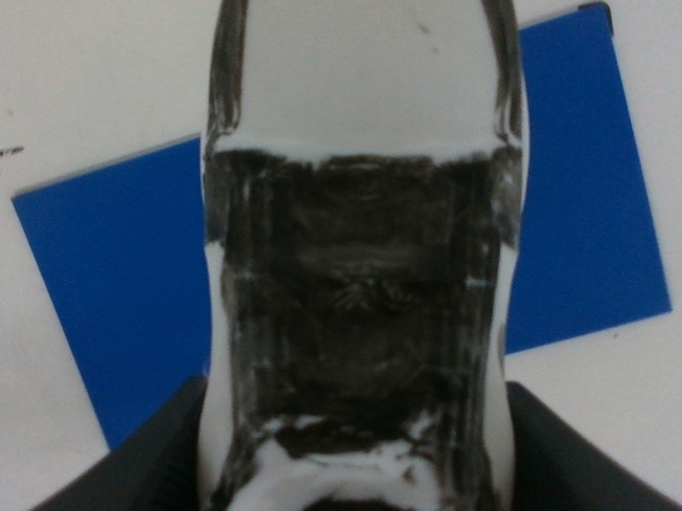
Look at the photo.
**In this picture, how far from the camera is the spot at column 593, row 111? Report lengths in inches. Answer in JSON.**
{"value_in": 7.8}

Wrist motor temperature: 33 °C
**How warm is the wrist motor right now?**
33 °C

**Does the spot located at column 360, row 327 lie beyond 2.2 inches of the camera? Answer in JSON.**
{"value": true}

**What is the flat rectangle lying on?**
The blue rectangle is lying on a whitish surface.

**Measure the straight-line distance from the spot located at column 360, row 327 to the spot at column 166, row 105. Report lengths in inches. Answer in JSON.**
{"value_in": 5.6}

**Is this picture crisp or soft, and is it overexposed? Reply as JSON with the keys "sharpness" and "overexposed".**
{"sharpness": "soft", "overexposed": false}

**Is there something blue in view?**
Yes, there is something blue in view.

